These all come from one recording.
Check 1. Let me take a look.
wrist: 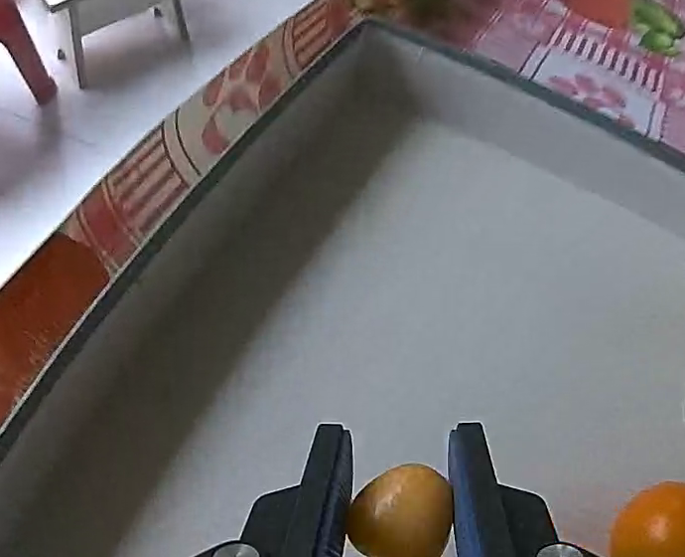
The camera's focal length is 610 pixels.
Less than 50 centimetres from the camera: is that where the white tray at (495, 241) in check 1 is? yes
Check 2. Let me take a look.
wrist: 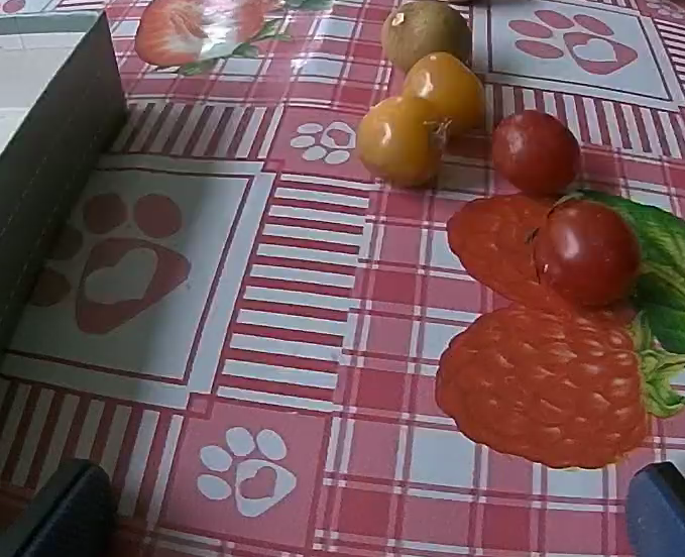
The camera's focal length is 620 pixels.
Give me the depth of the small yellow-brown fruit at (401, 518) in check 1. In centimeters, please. Its depth is about 10.7 centimetres.
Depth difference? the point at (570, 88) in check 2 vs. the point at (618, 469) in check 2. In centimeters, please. Around 7.5 centimetres deeper.
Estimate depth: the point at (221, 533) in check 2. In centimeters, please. It's 10.9 centimetres away.
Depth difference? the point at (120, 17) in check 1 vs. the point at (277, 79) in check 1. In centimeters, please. It's 85.6 centimetres farther away.
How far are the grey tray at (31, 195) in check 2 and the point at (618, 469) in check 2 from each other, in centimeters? That's roughly 14.5 centimetres.
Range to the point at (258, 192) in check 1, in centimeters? I'd say 20.6 centimetres.
